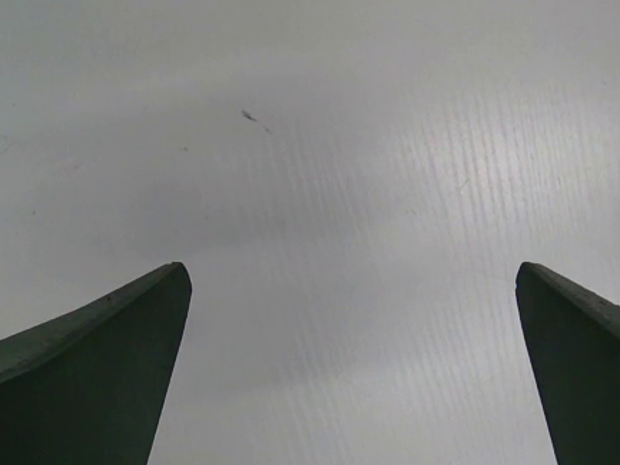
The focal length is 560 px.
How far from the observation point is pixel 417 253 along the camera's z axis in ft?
0.850

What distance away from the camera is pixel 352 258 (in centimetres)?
26.2

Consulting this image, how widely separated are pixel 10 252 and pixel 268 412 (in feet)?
0.470

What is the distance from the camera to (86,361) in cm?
9.9

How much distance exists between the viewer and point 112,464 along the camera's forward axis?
11.0cm

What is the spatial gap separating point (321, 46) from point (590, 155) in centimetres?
13.3

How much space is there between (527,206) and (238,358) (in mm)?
153

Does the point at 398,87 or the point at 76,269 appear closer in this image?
the point at 398,87

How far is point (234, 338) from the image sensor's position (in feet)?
0.891

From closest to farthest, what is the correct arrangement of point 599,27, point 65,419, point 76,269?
point 65,419
point 599,27
point 76,269

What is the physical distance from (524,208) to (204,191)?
0.149m

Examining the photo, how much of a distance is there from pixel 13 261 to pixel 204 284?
0.091m

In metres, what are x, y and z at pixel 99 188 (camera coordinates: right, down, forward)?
(-0.097, -0.021, 0.268)

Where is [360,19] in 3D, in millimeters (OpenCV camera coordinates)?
(23, -96, 249)

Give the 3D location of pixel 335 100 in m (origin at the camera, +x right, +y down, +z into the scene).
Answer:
(0.012, -0.060, 0.254)

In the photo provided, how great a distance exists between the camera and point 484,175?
0.252m

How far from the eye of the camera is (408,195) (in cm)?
25.6

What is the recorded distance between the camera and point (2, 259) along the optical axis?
0.907 feet

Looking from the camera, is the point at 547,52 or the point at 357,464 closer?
the point at 547,52

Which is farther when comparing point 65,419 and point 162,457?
point 162,457

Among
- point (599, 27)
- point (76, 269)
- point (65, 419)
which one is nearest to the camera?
point (65, 419)

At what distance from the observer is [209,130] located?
10.26 inches

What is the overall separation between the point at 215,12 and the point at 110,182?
3.61 inches
